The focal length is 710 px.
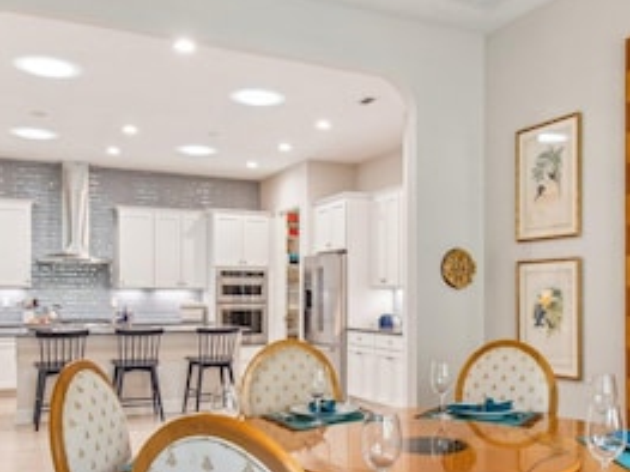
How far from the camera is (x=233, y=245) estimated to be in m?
9.66

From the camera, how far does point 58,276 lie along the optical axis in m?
9.28

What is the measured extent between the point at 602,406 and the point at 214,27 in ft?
9.78

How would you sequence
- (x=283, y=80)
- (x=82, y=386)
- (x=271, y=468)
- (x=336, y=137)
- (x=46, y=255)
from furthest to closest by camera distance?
(x=46, y=255)
(x=336, y=137)
(x=283, y=80)
(x=82, y=386)
(x=271, y=468)

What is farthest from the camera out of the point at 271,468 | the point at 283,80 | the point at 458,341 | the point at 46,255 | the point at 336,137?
the point at 46,255

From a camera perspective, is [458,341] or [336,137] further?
[336,137]

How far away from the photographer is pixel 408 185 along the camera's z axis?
4402mm

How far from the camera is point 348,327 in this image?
311 inches

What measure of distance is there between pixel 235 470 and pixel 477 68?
3.99 m

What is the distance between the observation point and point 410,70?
14.5 ft

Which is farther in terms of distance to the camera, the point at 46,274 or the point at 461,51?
the point at 46,274

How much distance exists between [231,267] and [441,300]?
18.2ft

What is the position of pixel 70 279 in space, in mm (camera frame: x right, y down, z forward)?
(-3102, 591, 9344)

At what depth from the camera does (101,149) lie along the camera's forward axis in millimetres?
8438

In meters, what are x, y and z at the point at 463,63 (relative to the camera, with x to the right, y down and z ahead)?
(0.95, -1.07, 4.60)

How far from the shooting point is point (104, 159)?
9025 mm

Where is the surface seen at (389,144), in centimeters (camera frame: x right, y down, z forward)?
(84, -97, 798)

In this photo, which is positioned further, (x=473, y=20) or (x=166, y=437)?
(x=473, y=20)

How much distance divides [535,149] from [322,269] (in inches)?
175

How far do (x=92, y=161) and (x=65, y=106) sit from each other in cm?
270

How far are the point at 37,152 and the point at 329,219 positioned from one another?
3.48 meters

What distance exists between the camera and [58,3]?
3.63 m

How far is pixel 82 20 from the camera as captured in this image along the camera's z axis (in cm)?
370
